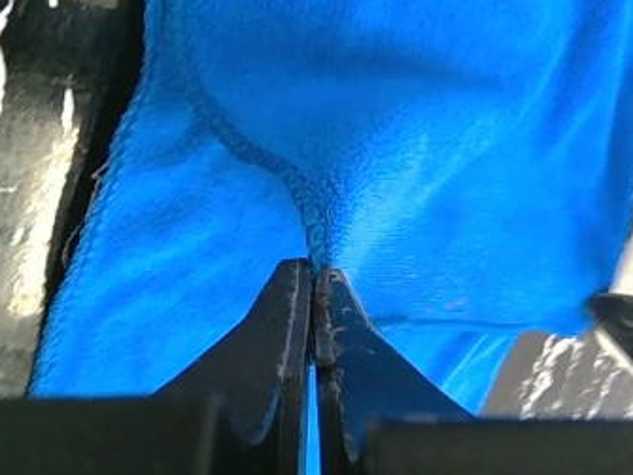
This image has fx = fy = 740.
Prompt: Let me know the depth of point (218, 116).
Response: Roughly 20.4 cm.

Prompt: What depth does the camera see point (554, 70) at?
Response: Roughly 30.4 cm.

Prompt: Give me the depth of point (414, 379).
Response: Roughly 8.8 cm.

Prompt: How far does point (248, 190) lie from the point of view of this shot?
Response: Roughly 22.7 cm.

Prompt: Looking at this photo, what's the depth of point (367, 55)?
Response: Roughly 23.1 cm.

